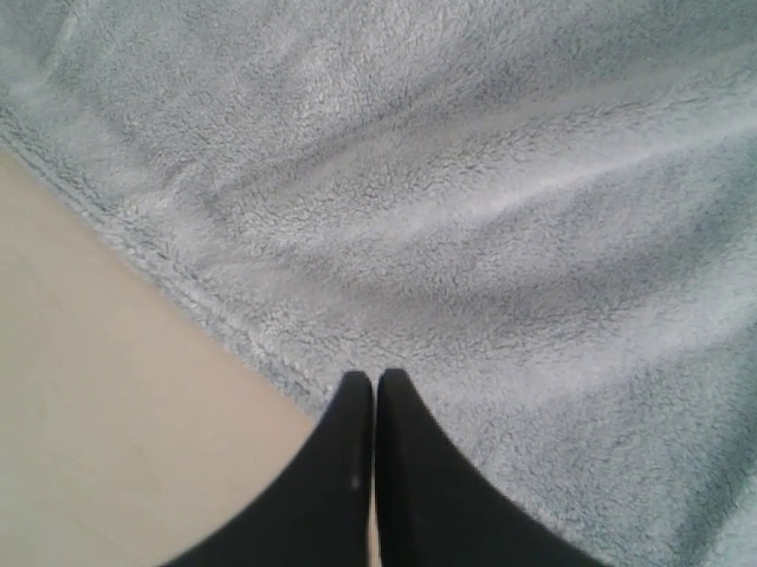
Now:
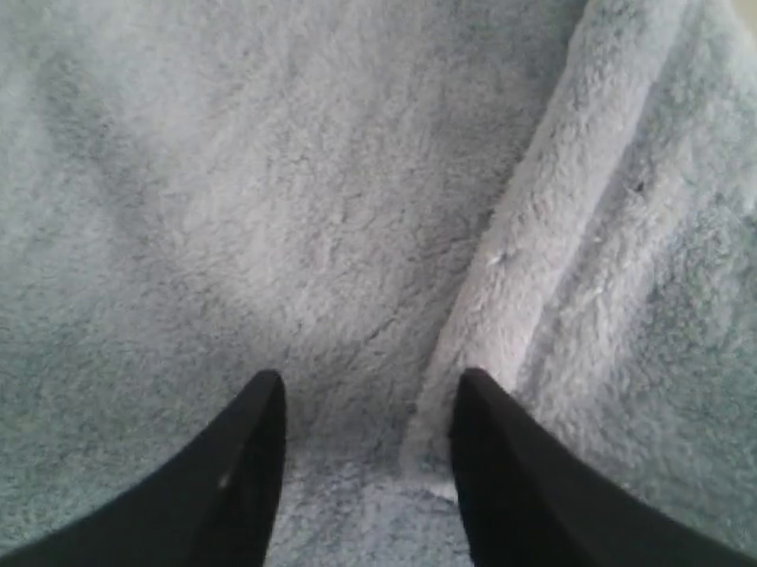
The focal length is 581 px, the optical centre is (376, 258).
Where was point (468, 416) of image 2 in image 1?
on the gripper
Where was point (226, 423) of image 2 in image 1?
on the gripper
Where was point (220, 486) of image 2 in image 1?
on the gripper
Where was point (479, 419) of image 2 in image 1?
on the gripper
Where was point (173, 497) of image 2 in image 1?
on the gripper
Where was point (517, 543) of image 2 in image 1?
on the gripper
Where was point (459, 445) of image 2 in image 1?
on the gripper
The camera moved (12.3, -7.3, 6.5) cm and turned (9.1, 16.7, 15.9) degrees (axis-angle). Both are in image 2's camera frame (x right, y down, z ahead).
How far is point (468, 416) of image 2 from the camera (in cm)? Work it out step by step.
Match in image 1: it moves with the camera, so can't triangulate
Depth by eye ≈ 10.8 cm
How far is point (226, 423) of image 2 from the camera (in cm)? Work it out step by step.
Match in image 1: it moves with the camera, so can't triangulate
Depth by eye ≈ 9.1 cm
